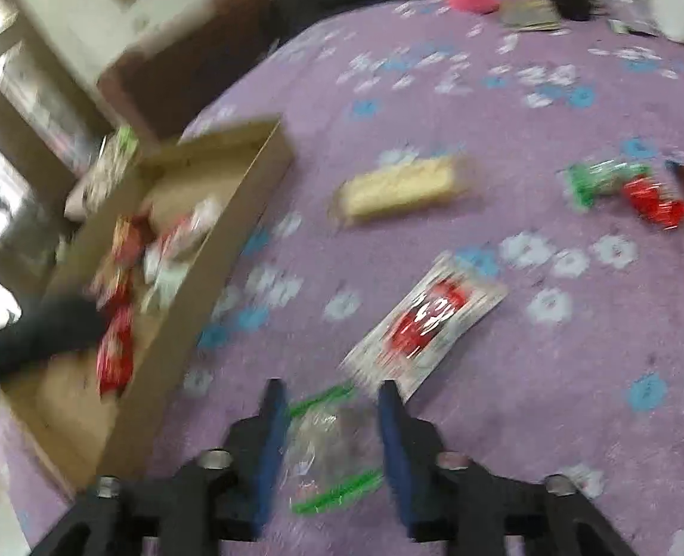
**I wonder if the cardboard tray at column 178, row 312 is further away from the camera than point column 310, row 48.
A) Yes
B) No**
B)

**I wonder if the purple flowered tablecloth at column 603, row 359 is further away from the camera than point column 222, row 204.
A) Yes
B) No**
B)

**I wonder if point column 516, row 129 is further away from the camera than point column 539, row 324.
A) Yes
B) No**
A)

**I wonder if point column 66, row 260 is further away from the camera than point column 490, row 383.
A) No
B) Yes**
B)

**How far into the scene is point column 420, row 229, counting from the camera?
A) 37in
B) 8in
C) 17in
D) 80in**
B)

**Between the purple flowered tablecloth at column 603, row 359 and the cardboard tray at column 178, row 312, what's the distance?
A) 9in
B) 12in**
A)

